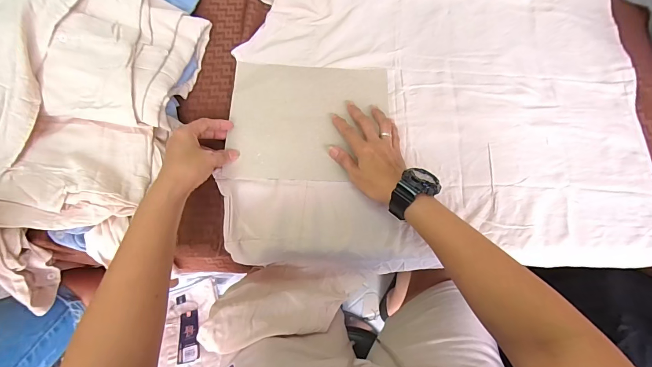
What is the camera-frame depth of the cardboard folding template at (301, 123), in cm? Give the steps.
Edges: (229, 110), (388, 110)
True size across the view ≈ 25.1 cm
Size in pixels = 388 - 229 = 159 px
Focal length ≈ 330 px
Distance from the camera = focal length · true size / size in pixels = 330 · 25.1 / 159 = 52.1 cm
